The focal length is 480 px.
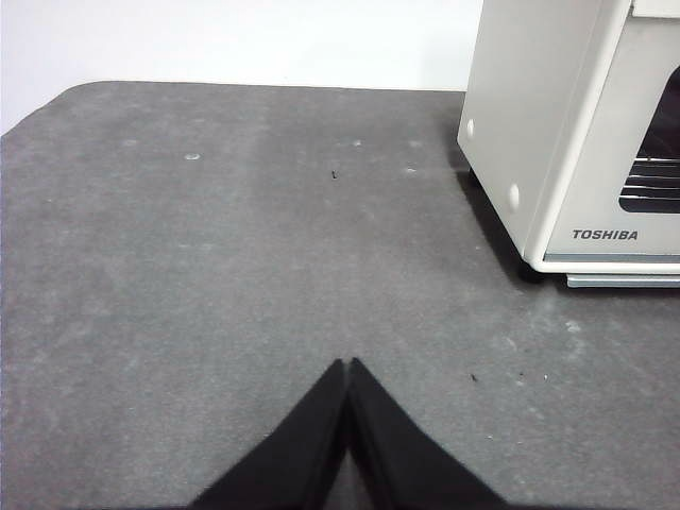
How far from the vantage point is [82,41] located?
2.135 feet

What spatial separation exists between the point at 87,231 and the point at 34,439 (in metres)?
0.186

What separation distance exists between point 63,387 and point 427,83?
623mm

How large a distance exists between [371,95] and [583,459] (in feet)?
1.844

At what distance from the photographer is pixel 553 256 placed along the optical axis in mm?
305

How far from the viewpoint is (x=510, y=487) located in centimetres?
21.9

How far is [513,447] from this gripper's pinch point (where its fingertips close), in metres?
0.152

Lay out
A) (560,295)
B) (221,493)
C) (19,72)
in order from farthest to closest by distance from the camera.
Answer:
1. (19,72)
2. (560,295)
3. (221,493)

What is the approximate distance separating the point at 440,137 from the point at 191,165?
11.02 inches

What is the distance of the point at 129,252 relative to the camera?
13.87 inches

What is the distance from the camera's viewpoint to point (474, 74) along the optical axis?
41.9cm

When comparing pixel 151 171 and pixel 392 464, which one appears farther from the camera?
pixel 151 171

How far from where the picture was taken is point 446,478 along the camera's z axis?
6.9cm

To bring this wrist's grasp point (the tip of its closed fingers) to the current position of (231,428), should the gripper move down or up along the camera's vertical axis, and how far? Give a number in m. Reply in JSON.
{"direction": "down", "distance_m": 0.055}

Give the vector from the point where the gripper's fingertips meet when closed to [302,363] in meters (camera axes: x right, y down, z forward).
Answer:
(-0.027, 0.032, 0.150)

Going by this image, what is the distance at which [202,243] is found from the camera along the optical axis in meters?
0.365

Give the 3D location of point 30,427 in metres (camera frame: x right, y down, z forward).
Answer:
(-0.154, 0.083, 0.234)

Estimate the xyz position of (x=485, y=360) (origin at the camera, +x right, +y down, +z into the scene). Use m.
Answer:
(0.080, 0.061, 0.281)

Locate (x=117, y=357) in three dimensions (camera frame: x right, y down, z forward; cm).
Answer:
(-12.9, 5.7, 27.1)

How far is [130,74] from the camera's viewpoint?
67.9cm

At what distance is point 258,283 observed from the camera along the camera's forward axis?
330mm

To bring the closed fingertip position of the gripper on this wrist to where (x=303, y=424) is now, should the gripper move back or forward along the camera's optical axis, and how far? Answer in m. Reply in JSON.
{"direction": "back", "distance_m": 0.035}

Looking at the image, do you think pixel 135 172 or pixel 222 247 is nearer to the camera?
pixel 222 247

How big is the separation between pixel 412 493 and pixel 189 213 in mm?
369

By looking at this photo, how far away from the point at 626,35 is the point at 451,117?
0.402 m

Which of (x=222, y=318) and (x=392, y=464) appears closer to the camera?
(x=392, y=464)

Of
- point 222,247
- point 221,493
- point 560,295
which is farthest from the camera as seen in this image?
point 222,247
